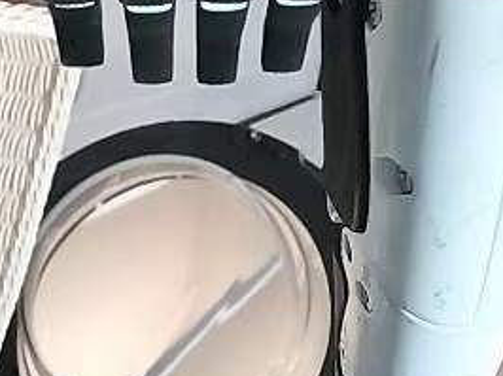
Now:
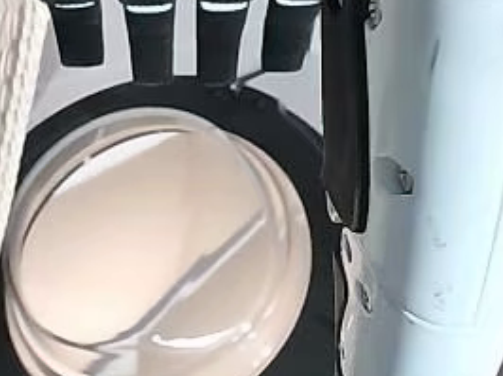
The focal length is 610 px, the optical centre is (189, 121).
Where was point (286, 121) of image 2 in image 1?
[305, 171]
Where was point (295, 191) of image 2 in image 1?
[312, 240]
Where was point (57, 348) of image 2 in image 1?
out of view
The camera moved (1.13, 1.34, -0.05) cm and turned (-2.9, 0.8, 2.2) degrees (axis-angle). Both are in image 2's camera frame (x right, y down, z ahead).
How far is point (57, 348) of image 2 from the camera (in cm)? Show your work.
In image 1: out of view, so can't triangulate
Depth ≈ 45.5 cm
